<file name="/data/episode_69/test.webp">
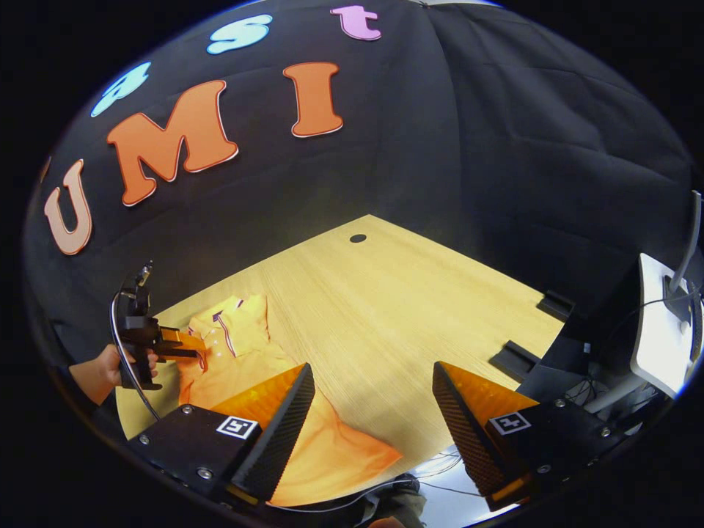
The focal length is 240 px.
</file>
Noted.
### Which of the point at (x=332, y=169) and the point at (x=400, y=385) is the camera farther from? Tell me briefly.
The point at (x=332, y=169).

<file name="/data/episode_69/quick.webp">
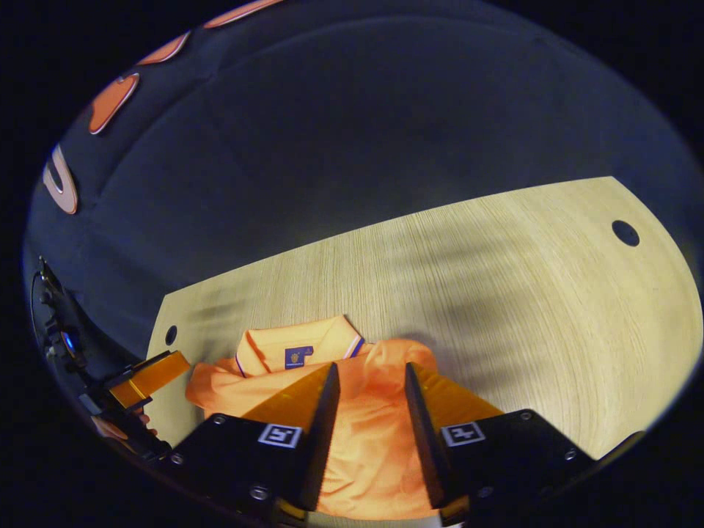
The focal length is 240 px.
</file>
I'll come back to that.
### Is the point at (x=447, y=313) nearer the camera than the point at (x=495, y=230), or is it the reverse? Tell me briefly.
Should be the point at (x=447, y=313).

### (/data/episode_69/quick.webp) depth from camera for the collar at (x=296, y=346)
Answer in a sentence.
I'd say 25.1 cm.

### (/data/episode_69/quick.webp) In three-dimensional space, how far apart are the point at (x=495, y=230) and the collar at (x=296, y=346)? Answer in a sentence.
That's roughly 27.9 cm.

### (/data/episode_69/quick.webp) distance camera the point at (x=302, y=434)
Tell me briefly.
About 6.3 cm from the camera.

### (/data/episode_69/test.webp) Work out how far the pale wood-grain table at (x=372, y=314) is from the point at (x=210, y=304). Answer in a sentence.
That's roughly 46.7 cm.

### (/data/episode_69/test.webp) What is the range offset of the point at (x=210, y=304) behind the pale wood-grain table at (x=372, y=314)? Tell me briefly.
13.9 cm.

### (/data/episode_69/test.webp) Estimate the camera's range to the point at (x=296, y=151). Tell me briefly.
58.9 cm, roughly.

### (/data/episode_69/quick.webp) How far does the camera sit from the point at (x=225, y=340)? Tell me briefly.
Estimated at 29.9 cm.

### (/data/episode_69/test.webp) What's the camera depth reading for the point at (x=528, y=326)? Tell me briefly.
Maybe 30.9 cm.

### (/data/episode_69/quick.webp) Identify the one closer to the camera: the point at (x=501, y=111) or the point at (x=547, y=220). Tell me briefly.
Looks like the point at (x=501, y=111).

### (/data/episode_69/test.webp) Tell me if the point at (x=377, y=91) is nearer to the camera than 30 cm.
No.

